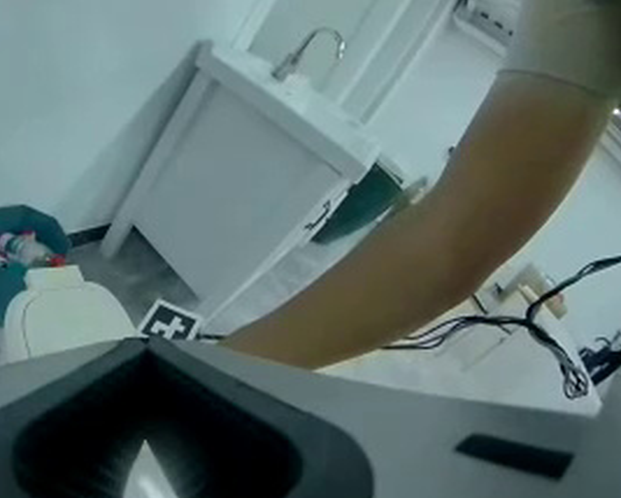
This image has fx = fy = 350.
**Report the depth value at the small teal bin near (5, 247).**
It's roughly 66.7cm from the lens.

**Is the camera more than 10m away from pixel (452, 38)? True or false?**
false

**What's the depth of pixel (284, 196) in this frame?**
95.5cm or so.

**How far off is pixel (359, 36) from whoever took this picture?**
It's roughly 241.6cm from the lens.

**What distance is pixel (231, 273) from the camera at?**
I'd estimate 107.9cm.

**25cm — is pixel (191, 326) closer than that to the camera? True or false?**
false

